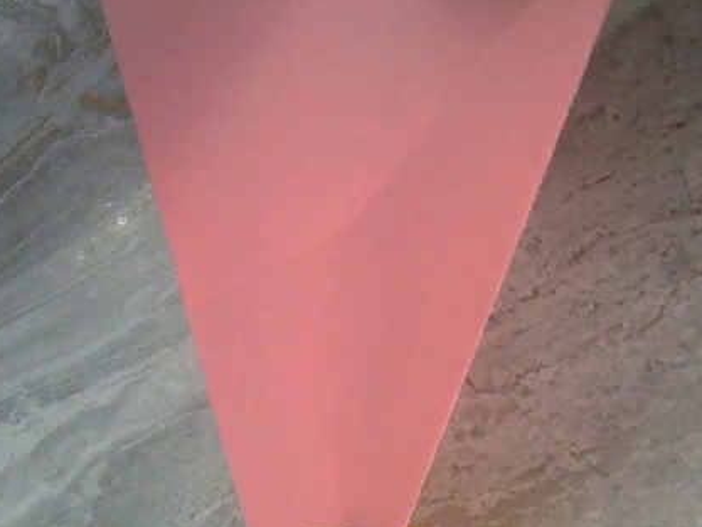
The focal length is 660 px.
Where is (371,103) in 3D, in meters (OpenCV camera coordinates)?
(0.004, -0.029, 0.125)

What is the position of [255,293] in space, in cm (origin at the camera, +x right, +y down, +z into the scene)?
(-1.8, 0.6, 12.1)

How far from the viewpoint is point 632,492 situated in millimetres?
107

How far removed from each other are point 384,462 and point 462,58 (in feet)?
0.244

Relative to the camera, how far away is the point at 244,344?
0.392ft

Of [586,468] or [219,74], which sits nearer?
[586,468]

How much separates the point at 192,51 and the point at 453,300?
7.1 centimetres

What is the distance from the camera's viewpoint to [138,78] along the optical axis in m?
0.134

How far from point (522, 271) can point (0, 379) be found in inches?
3.97

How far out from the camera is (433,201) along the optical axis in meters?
0.120

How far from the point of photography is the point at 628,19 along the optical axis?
0.124 metres

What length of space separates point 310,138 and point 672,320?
0.235 feet

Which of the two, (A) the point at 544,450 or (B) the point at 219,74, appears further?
(B) the point at 219,74

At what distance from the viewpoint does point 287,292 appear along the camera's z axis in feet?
0.392

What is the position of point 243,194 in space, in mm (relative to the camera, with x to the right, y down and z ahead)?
(-20, -13, 125)

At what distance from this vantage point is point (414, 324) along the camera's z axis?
115mm

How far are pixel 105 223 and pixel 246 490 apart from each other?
0.191 ft

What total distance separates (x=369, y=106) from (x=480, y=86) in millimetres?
21

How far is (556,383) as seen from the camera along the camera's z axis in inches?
4.42

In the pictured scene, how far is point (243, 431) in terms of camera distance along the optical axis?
0.116 meters
